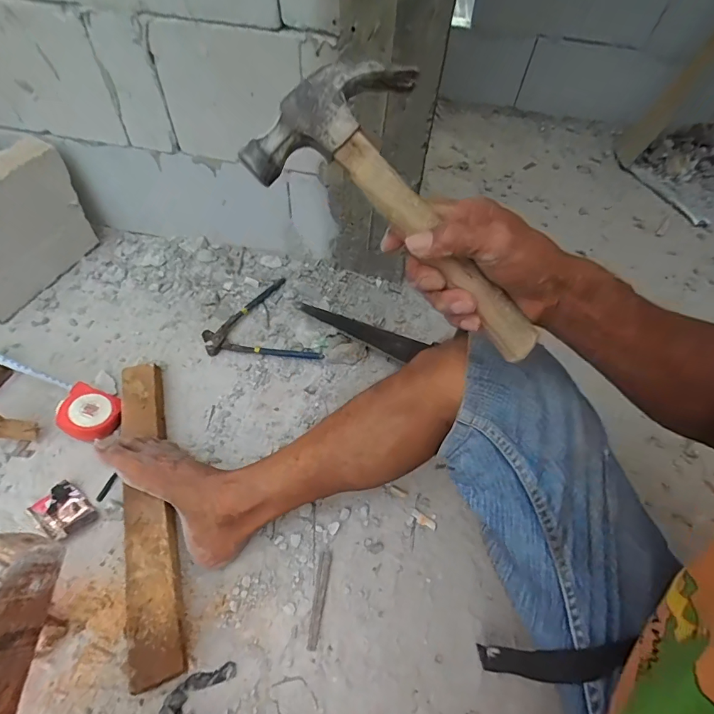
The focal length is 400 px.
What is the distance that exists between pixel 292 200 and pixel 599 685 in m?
0.795

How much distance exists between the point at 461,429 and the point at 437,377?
0.056 m

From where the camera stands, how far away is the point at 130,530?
0.515 metres

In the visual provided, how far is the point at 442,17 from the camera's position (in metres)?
0.519

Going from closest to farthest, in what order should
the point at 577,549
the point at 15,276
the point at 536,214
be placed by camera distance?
1. the point at 577,549
2. the point at 15,276
3. the point at 536,214

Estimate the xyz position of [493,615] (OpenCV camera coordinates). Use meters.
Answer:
(0.172, 0.324, 0.506)

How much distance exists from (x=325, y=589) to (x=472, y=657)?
7.57 inches

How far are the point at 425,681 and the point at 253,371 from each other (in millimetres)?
500

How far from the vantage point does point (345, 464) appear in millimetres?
456

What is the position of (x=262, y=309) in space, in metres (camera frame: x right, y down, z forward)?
(-0.189, -0.095, 0.805)

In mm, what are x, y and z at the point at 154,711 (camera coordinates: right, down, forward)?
(-221, 389, 442)

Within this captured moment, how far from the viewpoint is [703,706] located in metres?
0.206

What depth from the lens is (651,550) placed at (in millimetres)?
377

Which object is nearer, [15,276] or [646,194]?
[15,276]

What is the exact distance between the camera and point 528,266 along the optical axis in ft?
0.874

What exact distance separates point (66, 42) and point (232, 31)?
290mm

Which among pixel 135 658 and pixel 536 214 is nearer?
pixel 135 658

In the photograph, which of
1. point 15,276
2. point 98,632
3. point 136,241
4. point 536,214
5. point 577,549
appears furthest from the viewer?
point 536,214

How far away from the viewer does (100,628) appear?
483 millimetres

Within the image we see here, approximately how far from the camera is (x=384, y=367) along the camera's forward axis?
28.12 inches

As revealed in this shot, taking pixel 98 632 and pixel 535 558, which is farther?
pixel 98 632

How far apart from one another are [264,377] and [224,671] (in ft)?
1.330

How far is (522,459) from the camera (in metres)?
0.374
